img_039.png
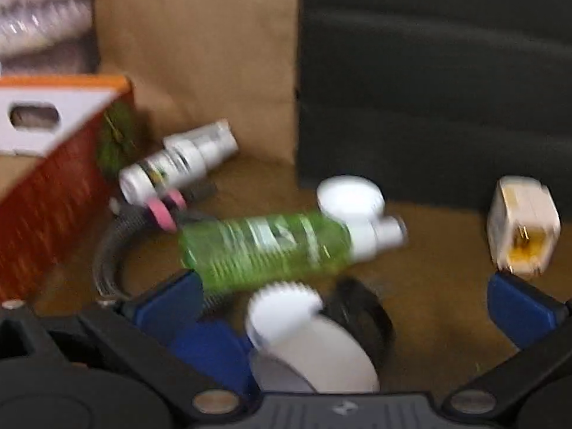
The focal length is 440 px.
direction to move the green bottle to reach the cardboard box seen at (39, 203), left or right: left
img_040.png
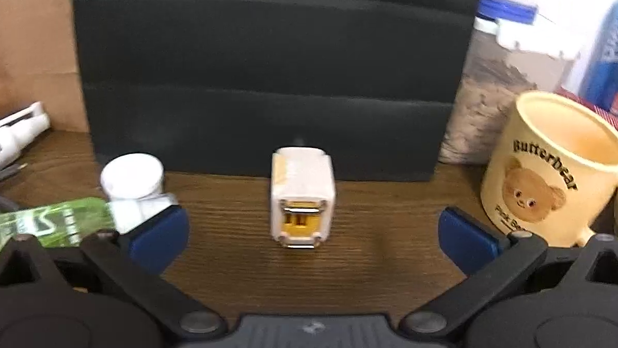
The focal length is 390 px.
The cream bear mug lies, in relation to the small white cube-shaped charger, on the right side of it in the image.
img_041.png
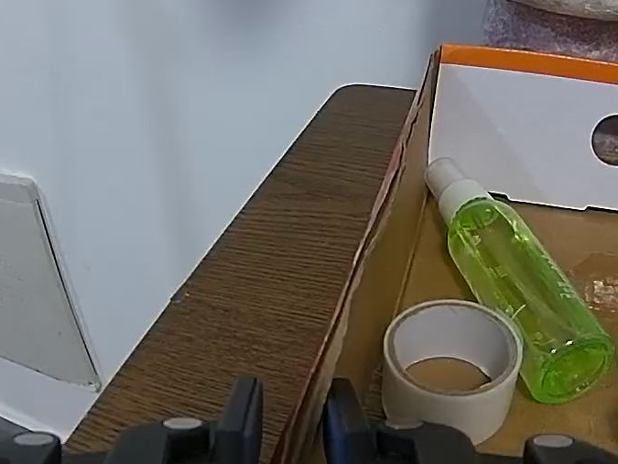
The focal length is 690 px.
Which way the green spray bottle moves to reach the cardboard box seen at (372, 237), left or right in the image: left.
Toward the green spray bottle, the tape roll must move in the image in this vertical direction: up.
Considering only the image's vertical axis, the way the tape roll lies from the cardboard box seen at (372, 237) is down.
